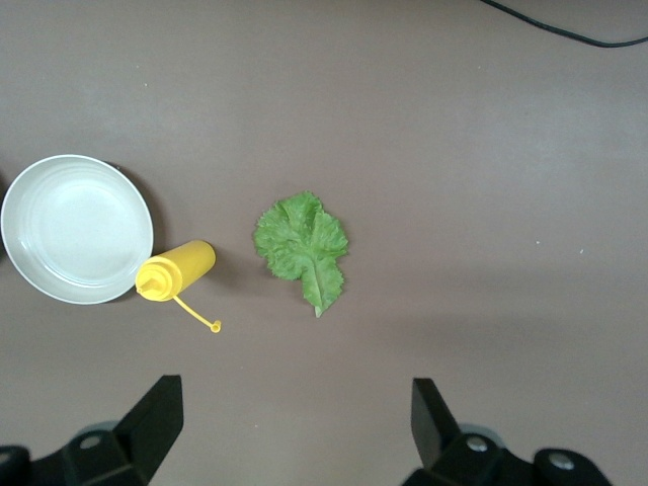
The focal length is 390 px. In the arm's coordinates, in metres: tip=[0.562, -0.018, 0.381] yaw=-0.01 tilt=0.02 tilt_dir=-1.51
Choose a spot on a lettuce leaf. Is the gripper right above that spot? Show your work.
Lettuce leaf: pixel (300, 240)
Going straight down, the gripper lands at: (315, 252)
Gap right in the picture ≈ -0.020 m
Gap up in the picture ≈ 0.017 m
Picture right, in the arm's axes = (cos(yaw), sin(yaw)) = (cos(-0.01), sin(-0.01)) = (1.000, -0.010)
Picture up, in the arm's axes = (-sin(yaw), cos(yaw)) = (0.010, 1.000)
Move = gap right × picture right + gap up × picture up = -0.020 × (1.000, -0.010) + 0.017 × (0.010, 1.000) = (-0.020, 0.017) m
Goal = tip + move = (0.562, -0.018) + (-0.020, 0.017) = (0.542, -0.001) m
Distance to move = √((-0.020)² + 0.017²) = 0.026 m
Lined up (within 0.02 m)? 0.026 ≥ 0.02, so no
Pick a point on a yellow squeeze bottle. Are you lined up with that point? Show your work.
Yellow squeeze bottle: pixel (169, 272)
Going straight down, the gripper lands at: (315, 252)
Gap right in the picture ≈ -0.145 m
Gap up in the picture ≈ 0.003 m
Picture right, in the arm's axes = (cos(yaw), sin(yaw)) = (cos(-0.01), sin(-0.01)) = (1.000, -0.010)
Picture up, in the arm's axes = (-sin(yaw), cos(yaw)) = (0.010, 1.000)
Move = gap right × picture right + gap up × picture up = -0.145 × (1.000, -0.010) + 0.003 × (0.010, 1.000) = (-0.145, 0.004) m
Goal = tip + move = (0.562, -0.018) + (-0.145, 0.004) = (0.417, -0.014) m
Distance to move = √((-0.145)² + 0.004²) = 0.145 m
Lined up (within 0.02 m)? 0.145 ≥ 0.02, so no
